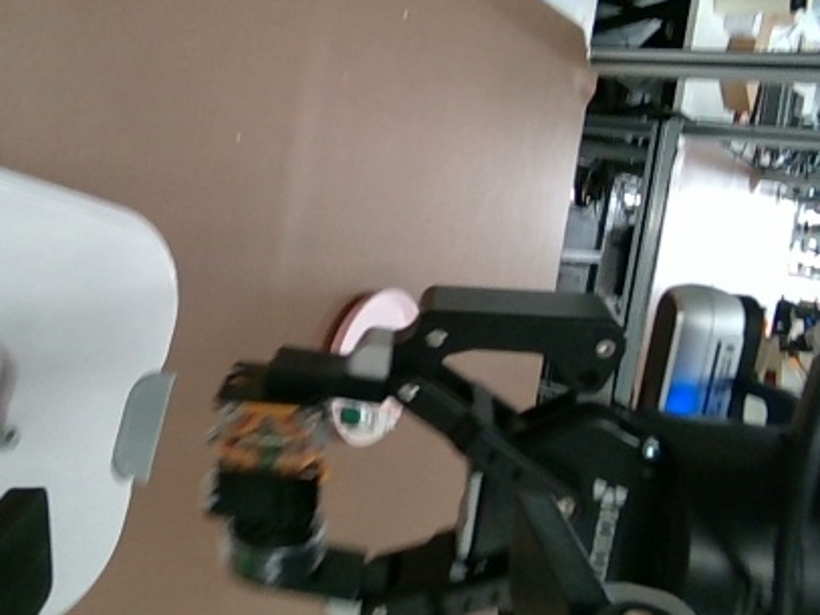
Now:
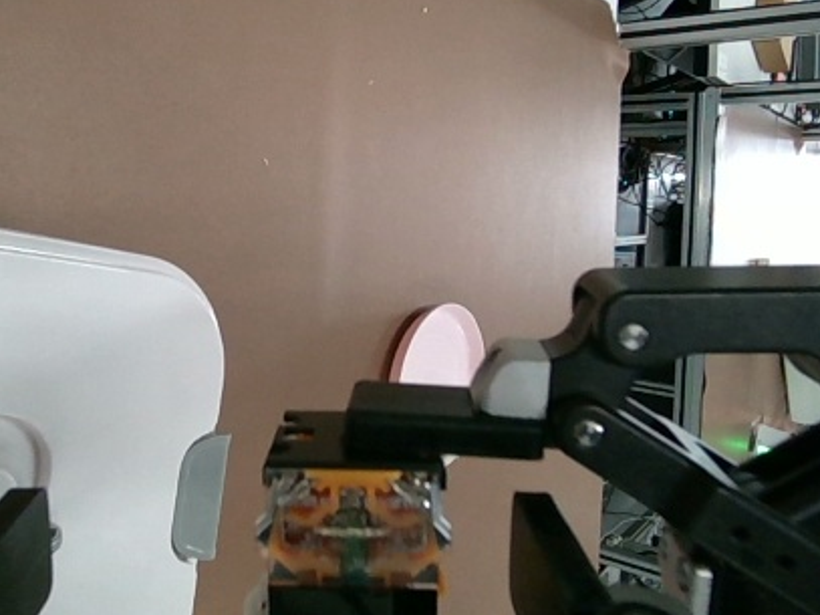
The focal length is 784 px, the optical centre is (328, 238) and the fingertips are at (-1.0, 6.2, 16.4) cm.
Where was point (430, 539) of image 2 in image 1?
[312, 448]
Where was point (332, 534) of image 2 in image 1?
[253, 441]
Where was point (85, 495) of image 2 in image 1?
[43, 408]
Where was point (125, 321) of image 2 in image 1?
[93, 263]
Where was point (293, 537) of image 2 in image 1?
[230, 442]
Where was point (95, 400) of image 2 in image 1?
[59, 329]
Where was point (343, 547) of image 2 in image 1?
[260, 450]
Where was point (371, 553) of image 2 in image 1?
[277, 454]
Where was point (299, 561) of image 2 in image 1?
[233, 457]
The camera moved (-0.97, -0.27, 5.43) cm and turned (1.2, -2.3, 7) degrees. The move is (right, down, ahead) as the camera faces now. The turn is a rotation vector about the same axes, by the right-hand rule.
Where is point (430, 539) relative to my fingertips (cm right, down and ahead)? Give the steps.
In image 1: (312, 448)
Lens distortion: small
Corrected for the turn = (312, 448) rotated by (-1.2, 2.3, -7) degrees = (370, 464)
Parallax in y = 464 − 539 = -75 px
Pixels from centre = 464 − 238 = 226 px
Depth = (focal length × move down − pixels from centre × move ahead) / parallax = (784 × (-0.27) − 226 × 5.43) / (-75) = (-211.68 − 1227.18) / (-75) = -1438.86 / (-75) = 19.2 cm
Right of the camera = (x − centre x) × depth / focal length = (430 − 328) × 19.2 / 784 = 2.5 cm
Down from the camera = (y − centre y) × depth / focal length = (539 − 238) × 19.2 / 784 = 7.4 cm
Offset = (right, down, depth) − fingertips = (2.5, 7.4, 19.2) − (-1.0, 6.2, 16.4) = (3.5, 1.2, 2.8) cm
If I closed now, would that point be between the fingertips? no
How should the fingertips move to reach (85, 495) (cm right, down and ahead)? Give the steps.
In image 1: (43, 408)
Lens distortion: small
Corrected for the turn = (43, 408) rotated by (-1.2, 2.3, -7) degrees = (100, 454)
Parallax in y = 454 − 495 = -41 px
Pixels from centre = 454 − 238 = 216 px
Depth = (focal length × move down − pixels from centre × move ahead) / parallax = (784 × (-0.27) − 216 × 5.43) / (-41) = (-211.68 − 1172.88) / (-41) = -1384.56 / (-41) = 33.8 cm
Right of the camera = (x − centre x) × depth / focal length = (85 − 328) × 33.8 / 784 = -10.5 cm
Down from the camera = (y − centre y) × depth / focal length = (495 − 238) × 33.8 / 784 = 11.1 cm
Offset = (right, down, depth) − fingertips = (-10.5, 11.1, 33.8) − (-1.0, 6.2, 16.4) = (-9.5, 4.9, 17.4) cm
If I closed now, would that point be between the fingertips? no
